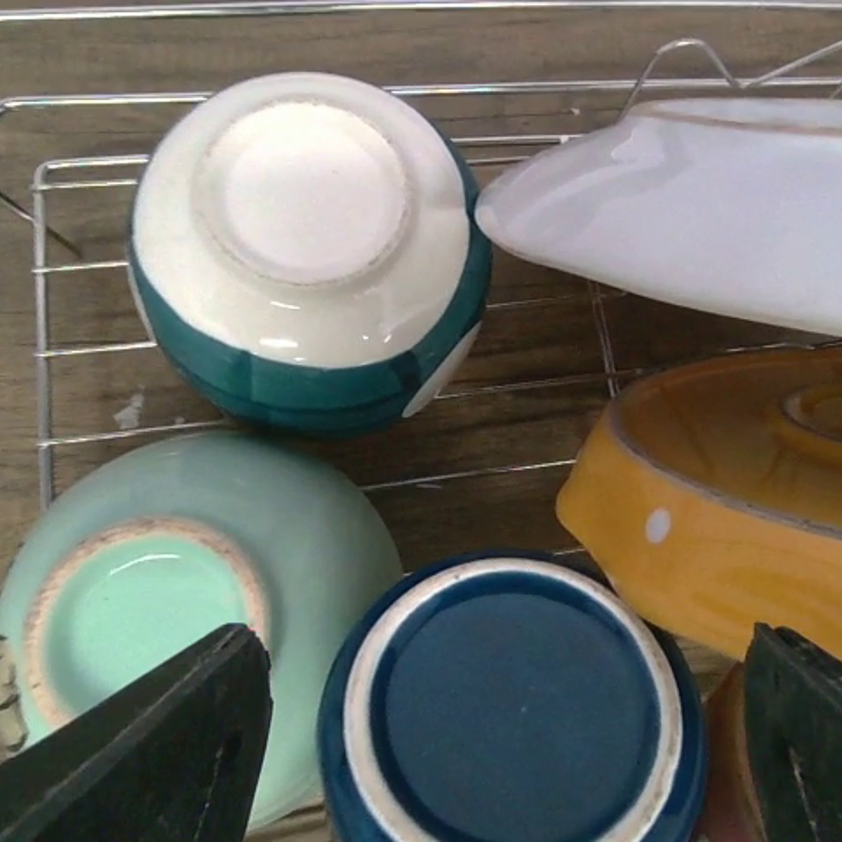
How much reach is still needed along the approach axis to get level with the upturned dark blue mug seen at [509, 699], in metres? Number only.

0.032

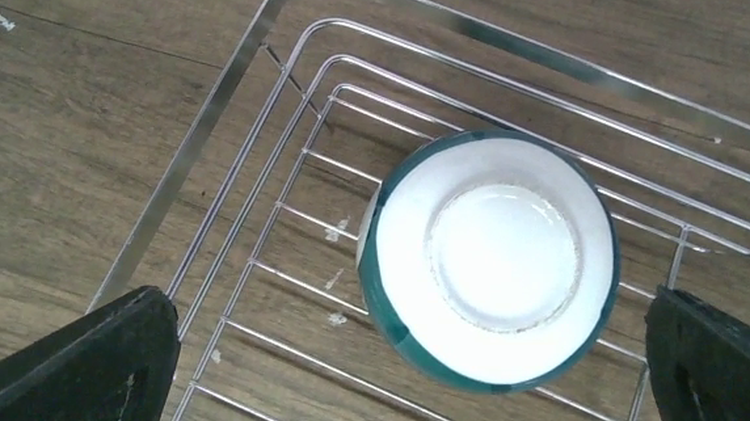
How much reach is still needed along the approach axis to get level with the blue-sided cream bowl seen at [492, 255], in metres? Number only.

0.080

